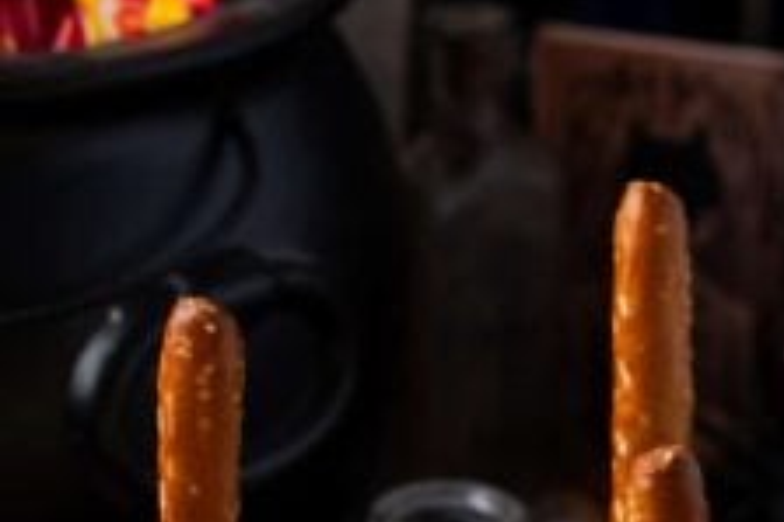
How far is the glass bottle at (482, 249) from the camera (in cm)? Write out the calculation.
Edge pixels: (482, 2), (482, 477)
True size ≈ 15.7 cm
Size in the image = 477 - 2 = 475 px
Focal length ≈ 4210 px
Depth = focal length × true size / size in the image = 4210 × 15.7 / 475 = 139.2 cm
